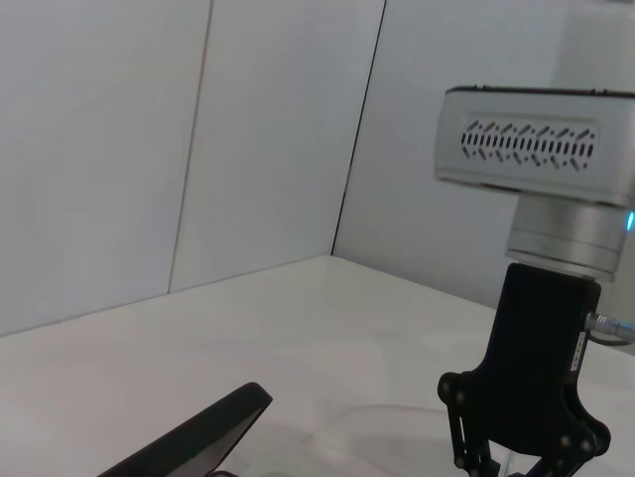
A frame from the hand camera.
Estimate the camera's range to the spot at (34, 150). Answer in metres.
That's 0.476 metres.

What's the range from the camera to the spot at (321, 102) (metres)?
Its depth is about 0.834 metres.

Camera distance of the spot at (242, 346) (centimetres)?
It's about 58.6 centimetres away.

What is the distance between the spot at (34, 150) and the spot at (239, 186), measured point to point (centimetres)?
It's about 28.1 centimetres.

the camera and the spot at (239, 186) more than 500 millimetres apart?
Yes

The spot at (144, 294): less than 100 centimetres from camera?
Yes

